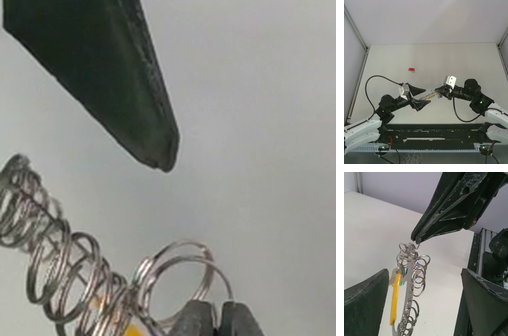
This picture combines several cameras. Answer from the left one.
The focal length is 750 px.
**Is the distance from the camera to the spot at pixel (68,45) smaller than the distance from the camera to the spot at pixel (276,295)?
1. Yes
2. No**
1

**Determine whether the spot at pixel (206,61) or the spot at pixel (203,225) is closer to the camera.
1. the spot at pixel (203,225)
2. the spot at pixel (206,61)**
1

**What distance separates the spot at pixel (238,99) from the camera?
1. 31.9 cm
2. 20.8 cm
3. 49.1 cm**
3

**Taking depth into account, what's the distance between the spot at pixel (68,45) and the spot at pixel (206,61)?
1. 113.4 cm
2. 31.8 cm
3. 60.0 cm**
2

